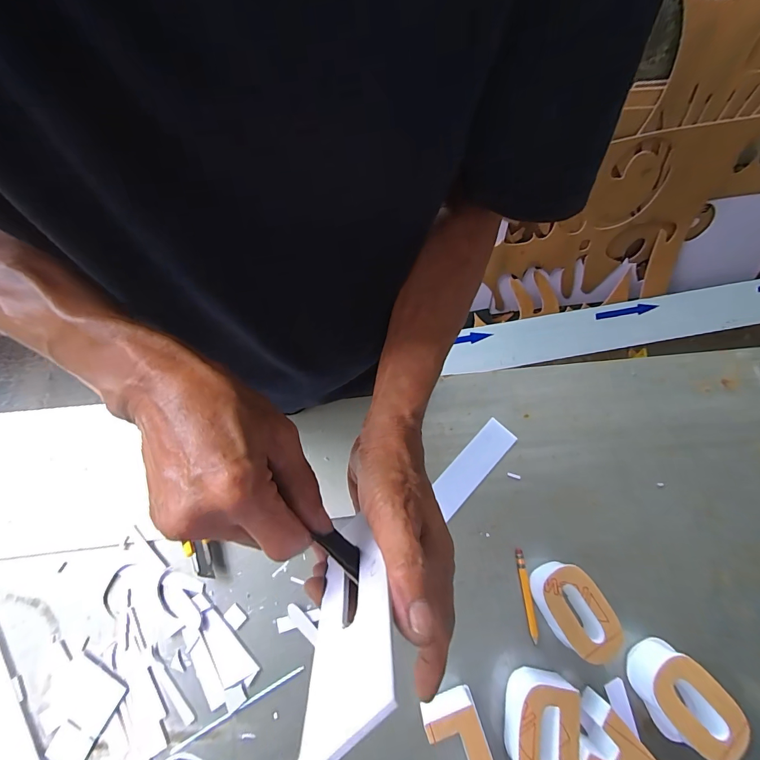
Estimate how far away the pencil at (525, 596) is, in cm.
41.8
